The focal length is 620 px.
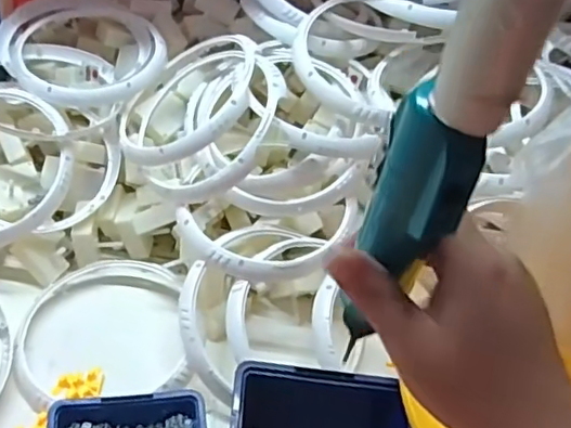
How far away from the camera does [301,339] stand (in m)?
0.616

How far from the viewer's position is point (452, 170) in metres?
0.254

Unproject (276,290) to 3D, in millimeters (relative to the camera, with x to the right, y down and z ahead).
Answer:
(-13, 81, 685)

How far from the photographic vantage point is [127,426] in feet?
1.661

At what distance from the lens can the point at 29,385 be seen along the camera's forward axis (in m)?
0.553

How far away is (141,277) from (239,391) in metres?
0.216

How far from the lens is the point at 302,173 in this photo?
635 mm

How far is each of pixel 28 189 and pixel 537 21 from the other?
596mm

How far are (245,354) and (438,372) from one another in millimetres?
284

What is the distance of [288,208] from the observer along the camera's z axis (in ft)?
2.036

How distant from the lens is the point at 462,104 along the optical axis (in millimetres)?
232

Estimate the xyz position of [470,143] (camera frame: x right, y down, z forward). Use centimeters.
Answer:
(7.0, -2.8, 25.0)

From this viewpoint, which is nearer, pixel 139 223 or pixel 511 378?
pixel 511 378

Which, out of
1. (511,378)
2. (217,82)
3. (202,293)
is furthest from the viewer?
(217,82)

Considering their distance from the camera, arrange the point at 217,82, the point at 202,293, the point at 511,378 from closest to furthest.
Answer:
the point at 511,378, the point at 202,293, the point at 217,82

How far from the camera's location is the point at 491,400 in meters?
0.298

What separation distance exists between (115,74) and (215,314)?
338 mm

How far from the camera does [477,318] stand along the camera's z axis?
0.995ft

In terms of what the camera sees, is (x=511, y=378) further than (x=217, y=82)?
No

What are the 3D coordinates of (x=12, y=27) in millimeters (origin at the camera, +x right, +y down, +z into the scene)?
(-348, -237, 726)

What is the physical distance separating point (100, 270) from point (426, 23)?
0.455 metres

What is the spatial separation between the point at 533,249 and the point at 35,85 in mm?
532
